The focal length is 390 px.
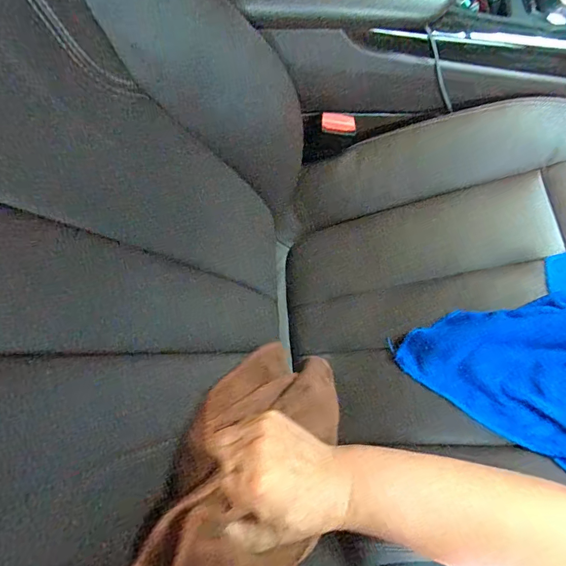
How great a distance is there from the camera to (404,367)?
490mm

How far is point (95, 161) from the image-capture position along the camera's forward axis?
26.5cm

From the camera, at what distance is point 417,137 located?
0.518 meters

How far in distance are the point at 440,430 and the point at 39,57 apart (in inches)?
19.76

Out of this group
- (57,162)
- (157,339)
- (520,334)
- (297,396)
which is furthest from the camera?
(520,334)

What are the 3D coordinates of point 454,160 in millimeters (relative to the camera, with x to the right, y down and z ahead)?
(241, -172, 522)

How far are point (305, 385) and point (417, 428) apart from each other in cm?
16.9

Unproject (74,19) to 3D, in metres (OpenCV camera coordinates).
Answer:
(-0.129, -0.166, 0.252)

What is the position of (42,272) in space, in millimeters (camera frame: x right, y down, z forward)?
(-133, -7, 236)

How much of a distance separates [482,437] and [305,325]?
0.836 ft

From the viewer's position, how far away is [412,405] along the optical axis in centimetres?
48.1

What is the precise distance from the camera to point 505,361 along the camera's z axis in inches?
17.22

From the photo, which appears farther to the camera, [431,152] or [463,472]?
[431,152]

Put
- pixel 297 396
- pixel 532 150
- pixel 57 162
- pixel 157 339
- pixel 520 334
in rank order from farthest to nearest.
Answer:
1. pixel 532 150
2. pixel 520 334
3. pixel 297 396
4. pixel 157 339
5. pixel 57 162

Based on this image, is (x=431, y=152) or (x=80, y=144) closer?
(x=80, y=144)

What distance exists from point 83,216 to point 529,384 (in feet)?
1.515

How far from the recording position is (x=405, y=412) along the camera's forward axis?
485mm

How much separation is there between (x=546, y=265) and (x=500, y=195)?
0.371 feet

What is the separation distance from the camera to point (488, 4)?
43.3 centimetres

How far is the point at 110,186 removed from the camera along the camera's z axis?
0.274 metres

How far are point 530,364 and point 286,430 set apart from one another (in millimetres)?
303

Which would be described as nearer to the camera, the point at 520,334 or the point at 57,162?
the point at 57,162

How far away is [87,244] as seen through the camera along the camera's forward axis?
25.8 cm
